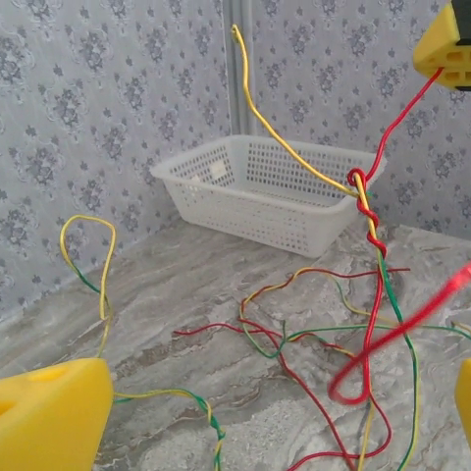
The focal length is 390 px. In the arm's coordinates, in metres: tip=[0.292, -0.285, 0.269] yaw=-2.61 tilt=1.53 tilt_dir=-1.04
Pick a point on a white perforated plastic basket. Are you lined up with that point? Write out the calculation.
White perforated plastic basket: pixel (287, 203)
Spot straight below the gripper: below the image
Gap right in the image ≈ 0.006 m
Gap up in the image ≈ 0.421 m
Image right, in the arm's axes = (cos(yaw), sin(yaw)) = (cos(-2.61), sin(-2.61)) = (-0.862, -0.507)
Image up, in the arm's axes = (-sin(yaw), cos(yaw)) = (0.507, -0.862)
Move = gap right × image right + gap up × image up = 0.006 × (-0.862, -0.507) + 0.421 × (0.507, -0.862) = (0.208, -0.366) m
Target = tip + move = (0.292, -0.285) + (0.208, -0.366) = (0.500, -0.651) m
Distance to move = √(0.208² + (-0.366)²) = 0.421 m
Lined up (within 0.02 m)? 0.421 ≥ 0.02, so no
